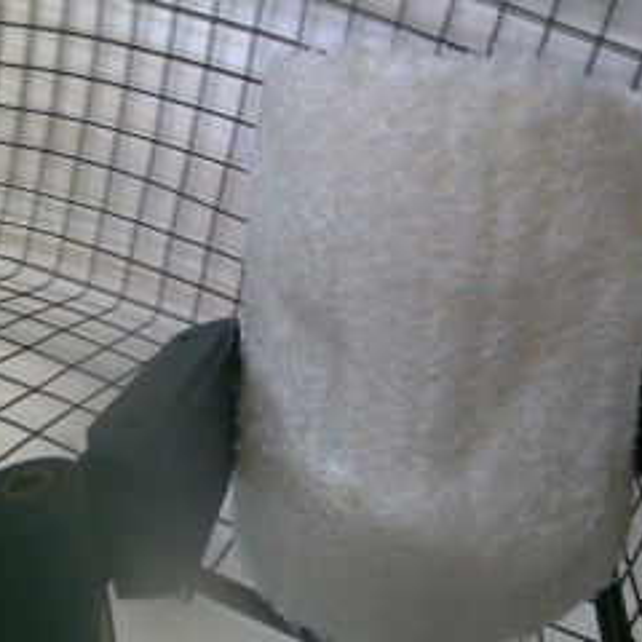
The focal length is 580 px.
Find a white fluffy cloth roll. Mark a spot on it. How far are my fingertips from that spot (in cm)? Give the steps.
Where the fingertips would meet: pixel (424, 354), depth ≈ 11.2 cm
White fluffy cloth roll: pixel (442, 351), depth ≈ 6.7 cm
Ahead = object depth - fingertip depth = 6.7 - 11.2 = -4.5 cm
Right of the fingertips ≈ -0.1 cm
Down from the fingertips ≈ -0.3 cm
Total distance = √(ahead² + right² + down²) = √((-4.5)² + (-0.1)² + (-0.3)²) = 4.5 cm
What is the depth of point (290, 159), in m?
0.07
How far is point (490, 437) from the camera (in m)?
0.07
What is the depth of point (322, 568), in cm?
7.6
